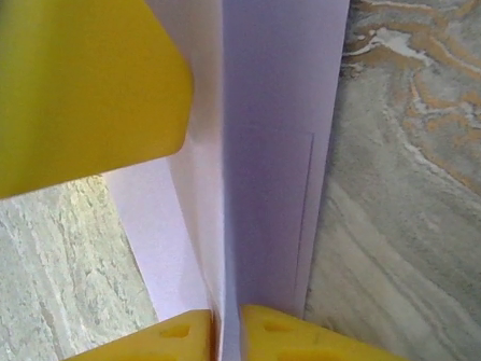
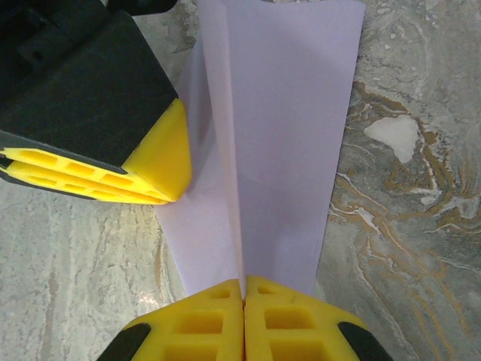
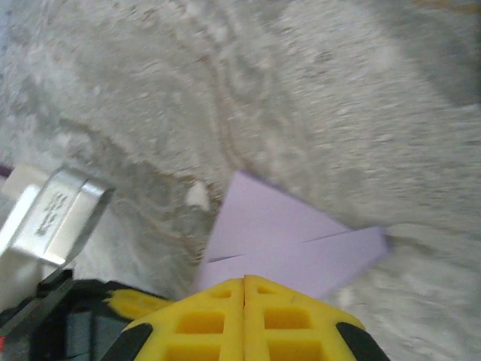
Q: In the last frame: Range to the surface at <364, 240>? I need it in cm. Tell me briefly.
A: Somewhere near 12.6 centimetres.
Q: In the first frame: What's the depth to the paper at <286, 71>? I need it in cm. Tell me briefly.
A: Somewhere near 8.4 centimetres.
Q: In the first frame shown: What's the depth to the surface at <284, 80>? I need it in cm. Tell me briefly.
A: Approximately 8.5 centimetres.
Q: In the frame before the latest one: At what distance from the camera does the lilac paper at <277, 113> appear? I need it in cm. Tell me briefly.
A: 13.8 centimetres, roughly.
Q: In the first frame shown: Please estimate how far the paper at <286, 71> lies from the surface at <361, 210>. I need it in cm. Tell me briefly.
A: Somewhere around 3.1 centimetres.
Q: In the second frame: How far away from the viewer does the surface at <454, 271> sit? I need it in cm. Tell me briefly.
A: 9.4 centimetres.
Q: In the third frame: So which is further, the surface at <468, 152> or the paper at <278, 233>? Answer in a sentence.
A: My answer is the paper at <278, 233>.
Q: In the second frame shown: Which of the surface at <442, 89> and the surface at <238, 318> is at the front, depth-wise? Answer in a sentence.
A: The surface at <238, 318> sits closer.
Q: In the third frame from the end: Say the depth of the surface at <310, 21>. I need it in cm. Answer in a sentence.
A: I'd say 8.1 centimetres.
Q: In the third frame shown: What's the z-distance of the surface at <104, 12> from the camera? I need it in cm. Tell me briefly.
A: About 29.0 centimetres.
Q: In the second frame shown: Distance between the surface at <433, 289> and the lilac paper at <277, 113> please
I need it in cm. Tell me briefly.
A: Estimated: 9.2 centimetres.
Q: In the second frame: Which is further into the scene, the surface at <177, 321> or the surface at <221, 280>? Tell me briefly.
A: The surface at <221, 280>, by depth.
